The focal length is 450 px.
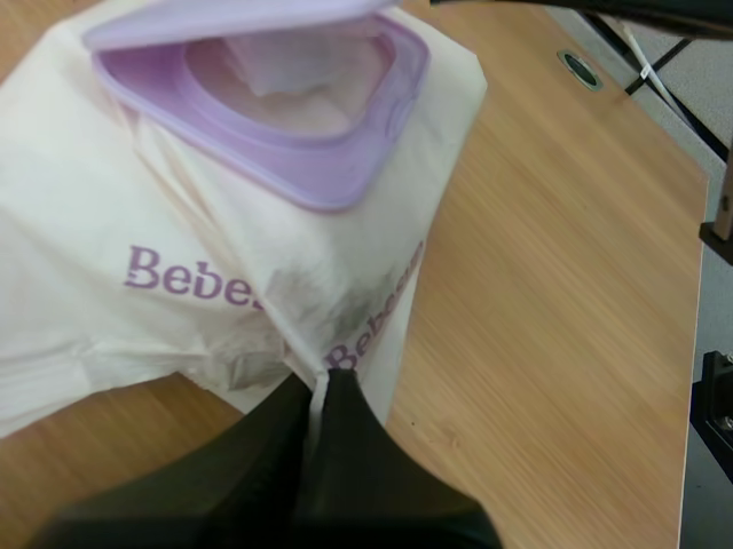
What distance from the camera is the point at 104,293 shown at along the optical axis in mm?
108

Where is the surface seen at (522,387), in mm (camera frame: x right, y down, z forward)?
(73, 56, 219)

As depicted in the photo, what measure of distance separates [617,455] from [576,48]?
57.1cm

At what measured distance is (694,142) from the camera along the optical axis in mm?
595

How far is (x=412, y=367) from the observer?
193 millimetres

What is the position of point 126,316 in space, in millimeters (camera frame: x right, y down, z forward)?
(-62, 11, 110)

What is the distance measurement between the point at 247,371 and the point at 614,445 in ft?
0.663

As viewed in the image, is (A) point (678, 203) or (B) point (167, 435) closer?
(B) point (167, 435)

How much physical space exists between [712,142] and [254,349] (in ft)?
2.303

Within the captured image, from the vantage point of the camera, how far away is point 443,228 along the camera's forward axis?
25.2 cm

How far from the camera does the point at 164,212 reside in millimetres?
108

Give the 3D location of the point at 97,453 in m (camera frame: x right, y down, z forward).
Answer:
(-0.075, 0.049, 0.120)

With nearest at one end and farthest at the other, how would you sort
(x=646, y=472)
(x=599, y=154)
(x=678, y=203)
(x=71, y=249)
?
(x=71, y=249) → (x=646, y=472) → (x=599, y=154) → (x=678, y=203)

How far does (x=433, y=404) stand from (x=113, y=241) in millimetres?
135

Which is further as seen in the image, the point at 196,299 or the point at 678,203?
the point at 678,203

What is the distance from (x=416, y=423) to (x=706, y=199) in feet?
1.825

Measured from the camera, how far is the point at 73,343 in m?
0.111

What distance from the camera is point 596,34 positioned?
2.004 feet

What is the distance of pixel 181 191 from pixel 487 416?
158 millimetres

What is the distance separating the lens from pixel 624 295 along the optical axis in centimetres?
31.5

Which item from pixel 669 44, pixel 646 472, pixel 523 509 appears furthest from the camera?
pixel 669 44

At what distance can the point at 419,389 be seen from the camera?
0.620ft

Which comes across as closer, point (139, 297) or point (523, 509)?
point (139, 297)
